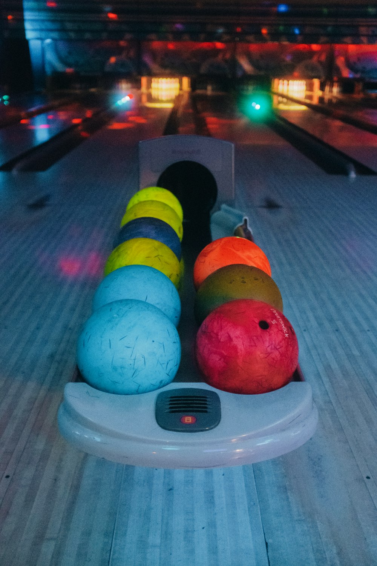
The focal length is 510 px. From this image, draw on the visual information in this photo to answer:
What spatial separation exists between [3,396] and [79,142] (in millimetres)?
5338

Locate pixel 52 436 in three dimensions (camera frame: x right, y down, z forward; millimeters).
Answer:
(-370, 418, 1385)

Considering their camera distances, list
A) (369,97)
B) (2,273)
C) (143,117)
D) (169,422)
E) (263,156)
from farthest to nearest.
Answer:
1. (369,97)
2. (143,117)
3. (263,156)
4. (2,273)
5. (169,422)

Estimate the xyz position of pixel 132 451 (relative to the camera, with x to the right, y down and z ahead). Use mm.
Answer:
(-139, 413, 1251)

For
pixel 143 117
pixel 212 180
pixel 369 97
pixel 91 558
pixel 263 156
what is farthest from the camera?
pixel 369 97

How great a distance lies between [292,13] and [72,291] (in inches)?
528

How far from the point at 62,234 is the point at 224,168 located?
41.5 inches

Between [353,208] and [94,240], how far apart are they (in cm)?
190

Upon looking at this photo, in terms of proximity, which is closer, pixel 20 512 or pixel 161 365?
pixel 20 512

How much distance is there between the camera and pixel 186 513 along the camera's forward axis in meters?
1.15

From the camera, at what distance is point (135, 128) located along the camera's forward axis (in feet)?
24.1

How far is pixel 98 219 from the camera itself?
11.0 feet

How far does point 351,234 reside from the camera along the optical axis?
3.12 meters

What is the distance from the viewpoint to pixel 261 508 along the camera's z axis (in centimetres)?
116

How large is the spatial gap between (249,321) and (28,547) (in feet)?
2.48

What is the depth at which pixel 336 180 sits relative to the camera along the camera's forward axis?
4.54 meters

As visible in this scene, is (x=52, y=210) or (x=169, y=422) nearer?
(x=169, y=422)

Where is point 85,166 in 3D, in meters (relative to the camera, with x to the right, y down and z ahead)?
(-1.02, -1.15, 5.05)

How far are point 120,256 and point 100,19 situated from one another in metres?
13.6

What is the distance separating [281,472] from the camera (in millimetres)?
1271

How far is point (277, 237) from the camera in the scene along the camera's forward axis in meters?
3.04

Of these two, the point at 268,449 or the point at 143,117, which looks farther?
the point at 143,117

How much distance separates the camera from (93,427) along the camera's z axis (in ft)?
4.22
